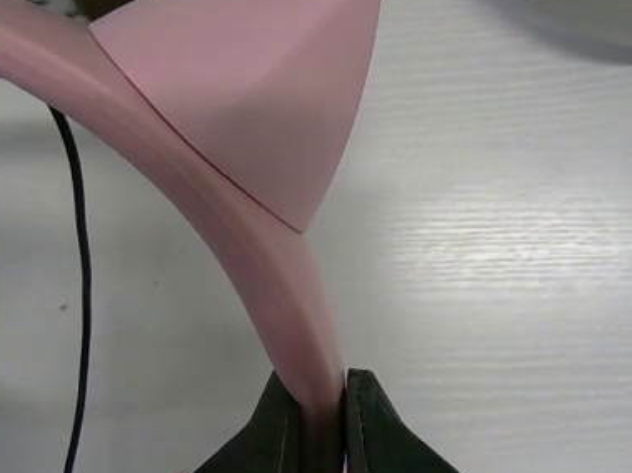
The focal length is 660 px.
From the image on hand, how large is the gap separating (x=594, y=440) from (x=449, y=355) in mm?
69

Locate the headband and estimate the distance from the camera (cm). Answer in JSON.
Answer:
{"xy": [234, 99], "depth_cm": 10.4}

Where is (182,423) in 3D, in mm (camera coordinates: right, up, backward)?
(-54, -77, -264)

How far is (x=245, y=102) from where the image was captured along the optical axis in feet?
0.34

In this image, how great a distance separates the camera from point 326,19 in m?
0.11

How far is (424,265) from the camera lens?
0.853ft

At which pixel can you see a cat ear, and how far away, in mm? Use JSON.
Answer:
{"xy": [267, 57], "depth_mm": 107}

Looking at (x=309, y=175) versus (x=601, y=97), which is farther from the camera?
(x=601, y=97)

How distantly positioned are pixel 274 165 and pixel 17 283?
19.9cm

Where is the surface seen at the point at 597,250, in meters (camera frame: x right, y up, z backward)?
(0.112, -0.006, -0.257)

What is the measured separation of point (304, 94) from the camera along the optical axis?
11.1 centimetres

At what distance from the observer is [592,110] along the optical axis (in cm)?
25.8

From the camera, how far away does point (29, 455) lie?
0.878ft

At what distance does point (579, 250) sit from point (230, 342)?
0.14 m

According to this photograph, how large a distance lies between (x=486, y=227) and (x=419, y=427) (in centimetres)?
8.5

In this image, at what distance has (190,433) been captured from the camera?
264 mm

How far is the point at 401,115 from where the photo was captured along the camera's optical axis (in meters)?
0.26

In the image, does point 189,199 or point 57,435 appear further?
point 57,435

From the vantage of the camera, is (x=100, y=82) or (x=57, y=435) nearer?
(x=100, y=82)
